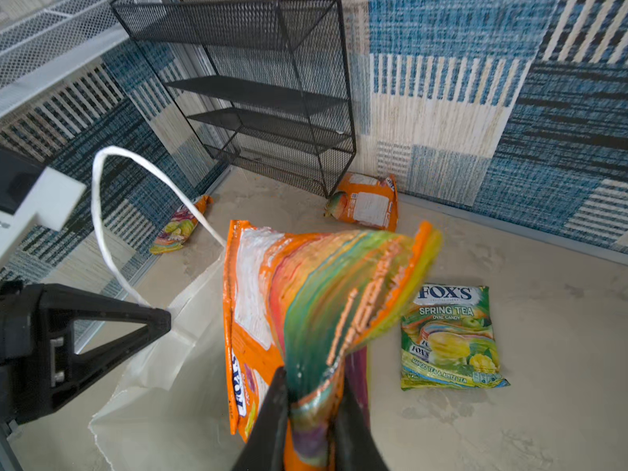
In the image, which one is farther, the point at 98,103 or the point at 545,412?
the point at 98,103

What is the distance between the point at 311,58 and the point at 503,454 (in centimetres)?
61.0

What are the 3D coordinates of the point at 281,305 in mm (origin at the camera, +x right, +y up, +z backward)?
(-11, -21, -87)

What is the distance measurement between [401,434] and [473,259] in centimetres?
28.6

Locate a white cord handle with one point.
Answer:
(97, 212)

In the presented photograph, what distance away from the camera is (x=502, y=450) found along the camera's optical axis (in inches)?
13.18

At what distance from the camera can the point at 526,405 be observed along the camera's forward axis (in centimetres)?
35.4

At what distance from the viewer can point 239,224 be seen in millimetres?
152

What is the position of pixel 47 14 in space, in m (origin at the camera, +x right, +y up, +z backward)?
(-0.405, 0.315, -0.393)

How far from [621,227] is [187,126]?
2.865 feet

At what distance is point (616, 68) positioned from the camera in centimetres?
30.7

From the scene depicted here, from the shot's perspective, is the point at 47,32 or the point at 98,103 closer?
the point at 47,32

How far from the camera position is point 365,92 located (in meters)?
0.478

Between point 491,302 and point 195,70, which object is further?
point 195,70

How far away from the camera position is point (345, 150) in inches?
21.72

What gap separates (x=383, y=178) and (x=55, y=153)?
0.630 metres

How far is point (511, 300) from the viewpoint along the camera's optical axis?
0.425 metres

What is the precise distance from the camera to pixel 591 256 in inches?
17.65
